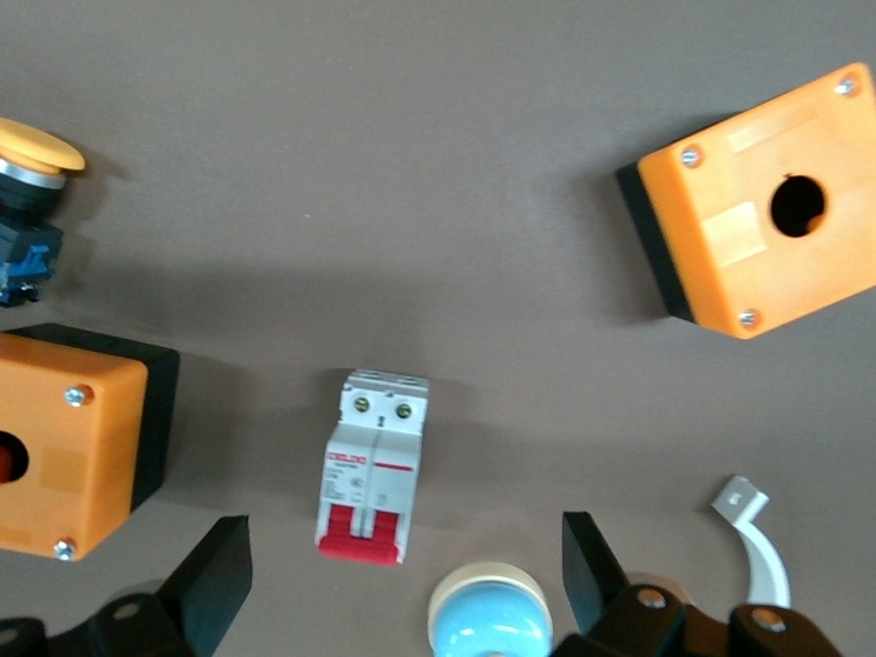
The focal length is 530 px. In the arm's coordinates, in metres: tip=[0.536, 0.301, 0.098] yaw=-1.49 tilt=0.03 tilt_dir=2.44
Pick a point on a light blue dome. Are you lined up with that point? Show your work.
Light blue dome: at (492, 611)
Spot straight below the gripper: (414, 471)
Offset right in the picture ≈ 0.034 m
Offset up in the picture ≈ -0.089 m
Picture right, in the arm's axes = (cos(yaw), sin(yaw)) = (cos(-1.49), sin(-1.49)) = (0.081, -0.997)
Picture up, in the arm's axes = (-sin(yaw), cos(yaw)) = (0.997, 0.081)
Move = offset right × picture right + offset up × picture up = 0.034 × (0.081, -0.997) + (-0.089) × (0.997, 0.081) = (-0.086, -0.041) m
Goal = tip + move = (0.536, 0.301) + (-0.086, -0.041) = (0.450, 0.260) m
Distance to move = √((-0.086)² + (-0.041)²) = 0.095 m
Lined up (within 0.02 m)? 0.095 ≥ 0.02, so no
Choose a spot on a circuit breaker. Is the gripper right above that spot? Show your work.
Circuit breaker: at (368, 468)
Spot straight below the gripper: (414, 471)
Offset right in the picture ≈ -0.017 m
Offset up in the picture ≈ 0.000 m
Picture right, in the arm's axes = (cos(yaw), sin(yaw)) = (cos(-1.49), sin(-1.49)) = (0.081, -0.997)
Picture up, in the arm's axes = (-sin(yaw), cos(yaw)) = (0.997, 0.081)
Move = offset right × picture right + offset up × picture up = -0.017 × (0.081, -0.997) + 0.000 × (0.997, 0.081) = (-0.001, 0.017) m
Goal = tip + move = (0.536, 0.301) + (-0.001, 0.017) = (0.535, 0.318) m
Distance to move = √((-0.001)² + 0.017²) = 0.017 m
Lined up (within 0.02 m)? 0.017 < 0.02, so yes
